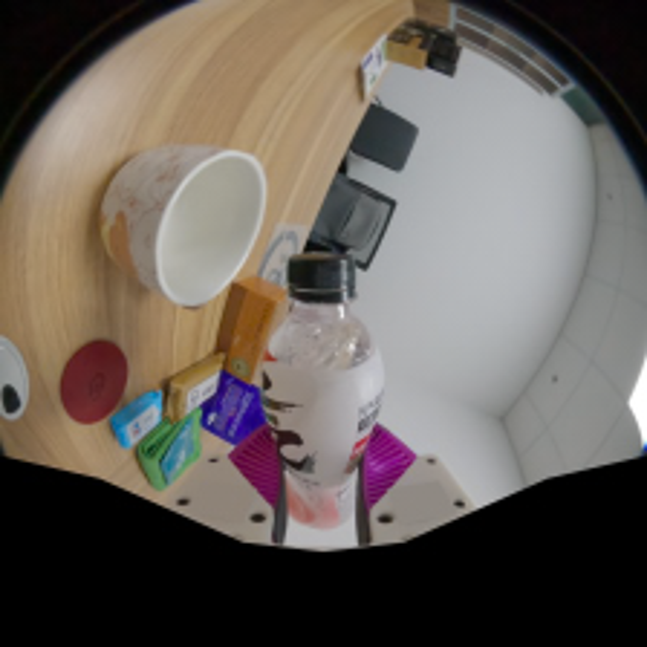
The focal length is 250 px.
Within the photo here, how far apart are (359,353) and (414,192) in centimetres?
162.6

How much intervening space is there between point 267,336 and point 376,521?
32.6 centimetres

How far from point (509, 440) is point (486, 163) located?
2.153 metres

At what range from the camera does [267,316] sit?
34.5 centimetres

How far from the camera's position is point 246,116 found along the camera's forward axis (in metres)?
0.176

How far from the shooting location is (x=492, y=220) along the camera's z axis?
1303 mm

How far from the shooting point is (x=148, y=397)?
9.01 inches

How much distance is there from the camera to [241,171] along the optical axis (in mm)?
123

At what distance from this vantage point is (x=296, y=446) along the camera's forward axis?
0.097 metres

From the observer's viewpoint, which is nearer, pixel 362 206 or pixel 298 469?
pixel 298 469

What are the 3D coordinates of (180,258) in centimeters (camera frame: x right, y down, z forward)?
(-10.2, -4.6, 15.5)

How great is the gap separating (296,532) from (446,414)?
4.474 ft

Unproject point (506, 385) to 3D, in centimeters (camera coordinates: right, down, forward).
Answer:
(153.4, 52.8, 165.3)

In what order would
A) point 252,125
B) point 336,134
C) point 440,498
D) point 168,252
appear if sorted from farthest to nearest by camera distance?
point 336,134, point 252,125, point 168,252, point 440,498

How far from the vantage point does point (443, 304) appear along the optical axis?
5.157 feet

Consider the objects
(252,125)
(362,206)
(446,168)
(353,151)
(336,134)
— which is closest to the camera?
(252,125)

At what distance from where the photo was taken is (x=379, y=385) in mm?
97

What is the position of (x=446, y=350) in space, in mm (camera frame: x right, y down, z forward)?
(884, 204, 1672)

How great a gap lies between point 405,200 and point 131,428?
1.664 metres

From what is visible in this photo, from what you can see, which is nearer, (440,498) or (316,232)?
(440,498)

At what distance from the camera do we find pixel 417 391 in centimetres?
171.0

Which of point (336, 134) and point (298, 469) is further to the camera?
point (336, 134)

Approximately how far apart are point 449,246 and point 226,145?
1.581 metres
